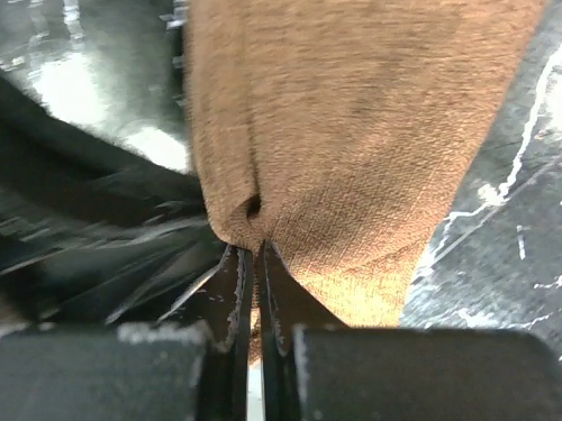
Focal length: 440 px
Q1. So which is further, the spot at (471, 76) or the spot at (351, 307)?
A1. spot at (351, 307)

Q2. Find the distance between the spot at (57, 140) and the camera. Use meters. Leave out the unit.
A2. 0.10

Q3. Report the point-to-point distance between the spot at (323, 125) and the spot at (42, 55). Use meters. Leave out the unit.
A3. 0.11

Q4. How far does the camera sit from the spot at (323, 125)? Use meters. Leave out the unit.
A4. 0.12

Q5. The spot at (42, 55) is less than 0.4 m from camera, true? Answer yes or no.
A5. yes

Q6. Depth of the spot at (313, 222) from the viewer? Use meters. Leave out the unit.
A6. 0.13

